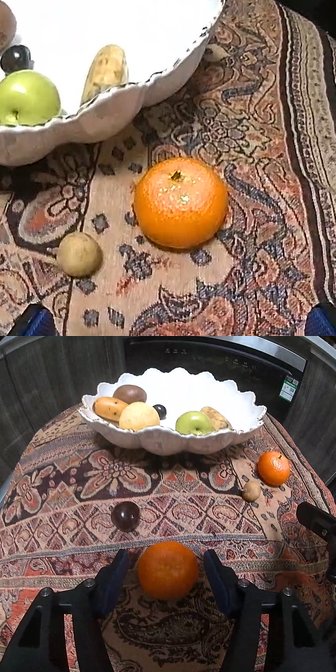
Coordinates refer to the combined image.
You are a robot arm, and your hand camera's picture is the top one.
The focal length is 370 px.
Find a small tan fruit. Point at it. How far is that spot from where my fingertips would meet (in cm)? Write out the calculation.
Where the fingertips would meet: pixel (181, 307), depth ≈ 12.9 cm
Small tan fruit: pixel (79, 253), depth ≈ 17.5 cm
Ahead = object depth - fingertip depth = 17.5 - 12.9 = 4.6 cm
Right of the fingertips ≈ -5.0 cm
Down from the fingertips ≈ -1.3 cm
Distance = sqrt(ahead^2 + right^2 + down^2) = sqrt(4.6^2 + (-5.0)^2 + (-1.3)^2) = 6.9 cm
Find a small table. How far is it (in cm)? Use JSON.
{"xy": [325, 166], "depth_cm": 23.1}
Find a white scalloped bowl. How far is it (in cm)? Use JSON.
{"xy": [84, 121], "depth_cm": 17.7}
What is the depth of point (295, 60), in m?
0.303
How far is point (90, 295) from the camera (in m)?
0.180
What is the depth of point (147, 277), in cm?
18.6
